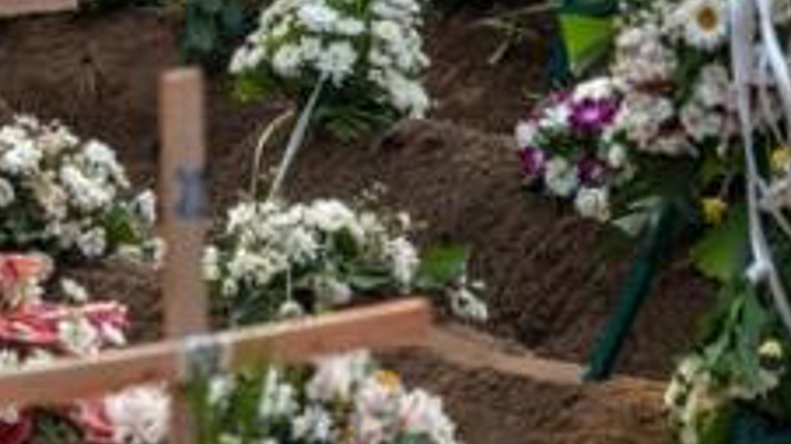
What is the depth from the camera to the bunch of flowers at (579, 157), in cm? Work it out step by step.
Edge pixels: (595, 75), (595, 220)
Real span across the line of sight ≈ 36.3 cm
Span in pixels = 220 − 75 = 145 px
Focal length ≈ 3280 px
Depth = focal length × real span / span in pixels = 3280 × 36.3 / 145 = 821.1 cm
